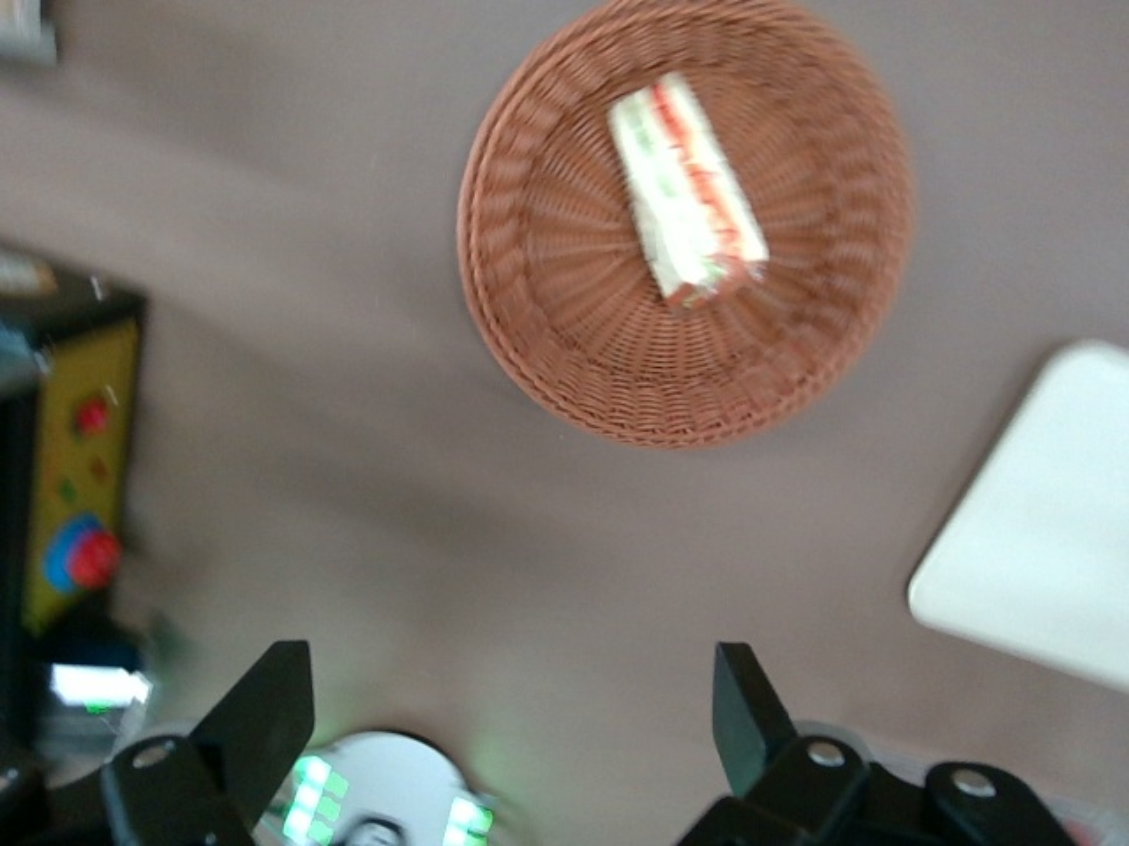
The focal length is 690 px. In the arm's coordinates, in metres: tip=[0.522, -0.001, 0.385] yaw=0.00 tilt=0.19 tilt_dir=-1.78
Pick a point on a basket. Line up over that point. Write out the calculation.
Basket: pixel (570, 312)
Going straight down, the gripper lands at: (569, 330)
Gap right in the picture ≈ 0.001 m
Gap up in the picture ≈ 0.013 m
Picture right, in the arm's axes = (cos(yaw), sin(yaw)) = (cos(0.00), sin(0.00)) = (1.000, 0.000)
Picture up, in the arm's axes = (-sin(yaw), cos(yaw)) = (0.000, 1.000)
Move = gap right * picture right + gap up * picture up = 0.001 * (1.000, 0.000) + 0.013 * (0.000, 1.000) = (0.001, 0.013) m
New position = tip + move = (0.522, -0.001) + (0.001, 0.013) = (0.523, 0.012) m
Length of the move = sqrt(0.001^2 + 0.013^2) = 0.013 m
Already lined up (within 0.02 m)? 0.013 < 0.02, so yes
